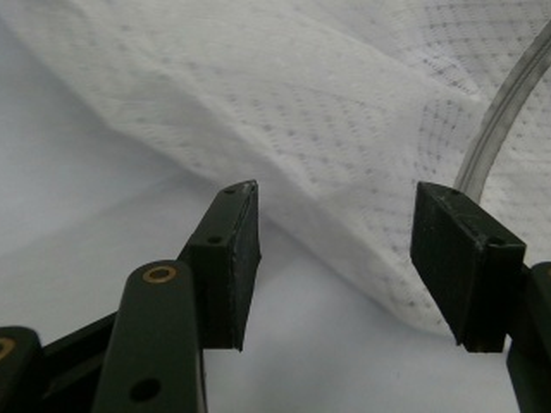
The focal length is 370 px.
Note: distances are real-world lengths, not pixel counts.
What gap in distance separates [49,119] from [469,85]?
205 mm

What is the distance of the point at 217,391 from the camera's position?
0.109 m

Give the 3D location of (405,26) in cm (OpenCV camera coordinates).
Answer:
(7.4, -10.2, 20.6)

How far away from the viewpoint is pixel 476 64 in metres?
0.206

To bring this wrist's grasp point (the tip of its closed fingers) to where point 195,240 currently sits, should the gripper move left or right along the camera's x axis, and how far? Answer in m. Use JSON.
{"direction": "left", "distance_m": 0.033}

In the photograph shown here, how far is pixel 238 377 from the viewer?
0.112 meters

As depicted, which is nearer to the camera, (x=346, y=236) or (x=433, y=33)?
(x=346, y=236)

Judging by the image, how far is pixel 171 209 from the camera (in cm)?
12.8

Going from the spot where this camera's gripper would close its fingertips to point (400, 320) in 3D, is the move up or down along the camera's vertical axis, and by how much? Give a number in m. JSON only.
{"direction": "down", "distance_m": 0.037}

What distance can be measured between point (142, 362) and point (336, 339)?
0.087m

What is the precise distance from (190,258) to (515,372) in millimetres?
66

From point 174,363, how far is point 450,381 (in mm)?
123

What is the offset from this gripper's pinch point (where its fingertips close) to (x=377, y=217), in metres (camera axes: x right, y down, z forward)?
(0.023, -0.002, 0.033)

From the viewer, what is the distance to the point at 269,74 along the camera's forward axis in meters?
0.160

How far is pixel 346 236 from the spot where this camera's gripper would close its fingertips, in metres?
0.025

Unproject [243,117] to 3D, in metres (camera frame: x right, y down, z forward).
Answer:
(-0.012, -0.034, 0.144)

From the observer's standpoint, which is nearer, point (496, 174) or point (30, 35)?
point (30, 35)

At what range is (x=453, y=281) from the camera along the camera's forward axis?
0.078 meters

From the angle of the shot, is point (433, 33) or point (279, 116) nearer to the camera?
point (279, 116)

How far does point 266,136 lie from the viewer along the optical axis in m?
0.142

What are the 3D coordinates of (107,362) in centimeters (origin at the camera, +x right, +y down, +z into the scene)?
(-2.3, 2.2, 5.3)

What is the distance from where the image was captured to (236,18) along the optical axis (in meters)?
0.169

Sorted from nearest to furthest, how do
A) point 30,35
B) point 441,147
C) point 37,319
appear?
1. point 37,319
2. point 30,35
3. point 441,147

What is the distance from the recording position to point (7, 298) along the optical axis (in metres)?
0.103

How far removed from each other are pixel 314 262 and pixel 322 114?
6.7 centimetres

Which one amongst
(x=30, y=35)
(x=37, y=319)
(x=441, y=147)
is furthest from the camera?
(x=441, y=147)

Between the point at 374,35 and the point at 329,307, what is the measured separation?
0.149 m
